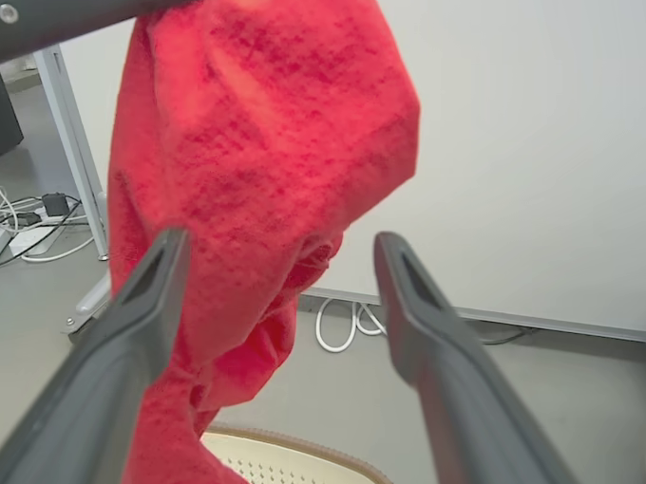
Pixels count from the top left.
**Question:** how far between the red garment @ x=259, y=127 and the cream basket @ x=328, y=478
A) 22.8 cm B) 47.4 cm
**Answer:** B

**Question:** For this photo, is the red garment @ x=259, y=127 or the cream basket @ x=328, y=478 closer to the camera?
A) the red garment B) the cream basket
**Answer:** A

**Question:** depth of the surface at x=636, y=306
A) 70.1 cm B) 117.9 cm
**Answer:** A

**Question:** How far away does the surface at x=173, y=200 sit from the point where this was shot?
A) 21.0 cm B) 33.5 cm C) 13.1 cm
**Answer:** C

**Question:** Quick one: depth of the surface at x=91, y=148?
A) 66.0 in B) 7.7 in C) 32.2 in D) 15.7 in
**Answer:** C

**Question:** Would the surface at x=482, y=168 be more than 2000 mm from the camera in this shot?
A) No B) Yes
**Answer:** A

